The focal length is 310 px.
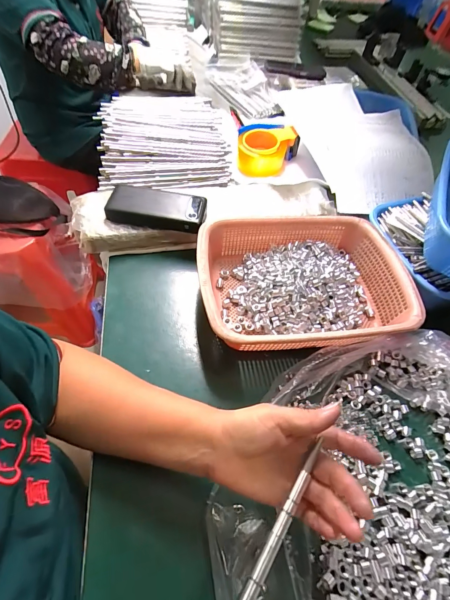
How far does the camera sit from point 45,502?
0.677 ft

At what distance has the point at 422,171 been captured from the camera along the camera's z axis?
24.55 inches

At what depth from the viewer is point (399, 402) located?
405 mm

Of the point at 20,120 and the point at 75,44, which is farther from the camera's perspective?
the point at 20,120

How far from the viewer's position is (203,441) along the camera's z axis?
0.283 m

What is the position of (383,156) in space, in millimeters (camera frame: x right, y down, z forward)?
(319, -288, 627)

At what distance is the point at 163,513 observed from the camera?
1.059 feet

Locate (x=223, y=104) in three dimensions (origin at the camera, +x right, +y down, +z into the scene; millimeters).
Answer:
(-5, -523, 832)

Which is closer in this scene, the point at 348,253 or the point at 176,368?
the point at 176,368

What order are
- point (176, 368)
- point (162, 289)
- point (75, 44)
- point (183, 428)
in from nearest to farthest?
point (183, 428) → point (176, 368) → point (162, 289) → point (75, 44)

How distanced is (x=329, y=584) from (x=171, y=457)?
192mm

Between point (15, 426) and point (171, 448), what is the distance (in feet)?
0.440

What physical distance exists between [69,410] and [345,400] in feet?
1.067

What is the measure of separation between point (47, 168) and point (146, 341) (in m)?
0.899

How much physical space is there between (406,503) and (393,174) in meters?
0.569

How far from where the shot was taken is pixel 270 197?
59.1 centimetres

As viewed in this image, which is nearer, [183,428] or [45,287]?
[183,428]

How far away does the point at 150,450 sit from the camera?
0.296 metres

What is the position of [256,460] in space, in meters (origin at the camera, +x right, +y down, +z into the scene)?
(0.028, 0.144, 0.280)

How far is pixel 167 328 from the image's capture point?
439 millimetres

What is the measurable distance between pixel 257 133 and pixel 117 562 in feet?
2.380

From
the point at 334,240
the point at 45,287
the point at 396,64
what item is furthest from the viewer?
the point at 396,64

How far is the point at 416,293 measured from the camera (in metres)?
0.423
